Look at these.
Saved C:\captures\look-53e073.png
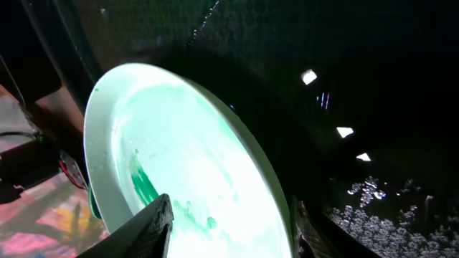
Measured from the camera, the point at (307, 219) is 7.3 centimetres away.
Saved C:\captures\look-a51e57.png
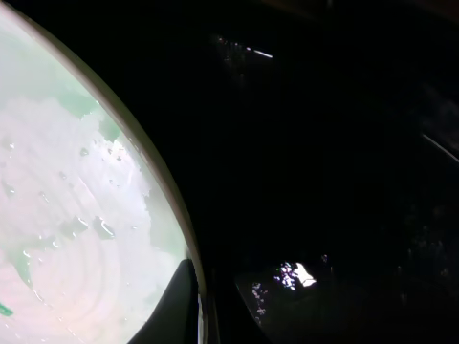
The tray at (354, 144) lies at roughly 7.6 centimetres from the camera.
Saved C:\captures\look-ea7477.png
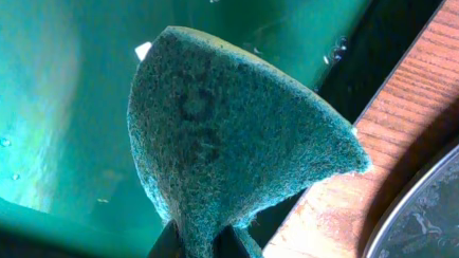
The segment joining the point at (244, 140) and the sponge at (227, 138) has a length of 0.4 centimetres.
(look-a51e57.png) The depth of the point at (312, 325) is 9.9 centimetres.
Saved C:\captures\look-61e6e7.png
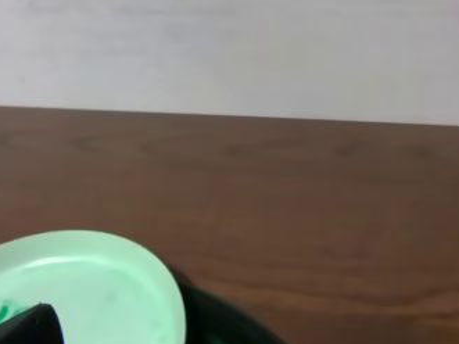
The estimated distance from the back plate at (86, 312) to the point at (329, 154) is 30.8 centimetres.
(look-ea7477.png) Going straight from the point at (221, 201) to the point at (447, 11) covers 14.6 centimetres.
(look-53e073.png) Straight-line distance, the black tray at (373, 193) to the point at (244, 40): 8.1 centimetres.
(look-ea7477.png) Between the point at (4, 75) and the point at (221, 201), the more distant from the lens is the point at (4, 75).
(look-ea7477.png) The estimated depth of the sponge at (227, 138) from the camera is 8.7 centimetres.
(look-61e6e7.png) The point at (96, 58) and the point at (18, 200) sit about 23.9 centimetres from each other.
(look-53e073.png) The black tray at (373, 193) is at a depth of 9.1 centimetres.
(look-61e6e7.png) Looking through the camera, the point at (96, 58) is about 62.8 centimetres away.
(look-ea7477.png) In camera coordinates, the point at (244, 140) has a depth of 8.8 centimetres.
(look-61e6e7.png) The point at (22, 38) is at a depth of 64.1 centimetres.
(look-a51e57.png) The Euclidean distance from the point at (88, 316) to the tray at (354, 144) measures 11.8 centimetres.
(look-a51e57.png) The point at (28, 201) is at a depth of 10.4 centimetres.
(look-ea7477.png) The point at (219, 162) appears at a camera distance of 8.6 centimetres.
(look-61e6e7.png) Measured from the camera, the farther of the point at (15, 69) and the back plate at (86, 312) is the point at (15, 69).
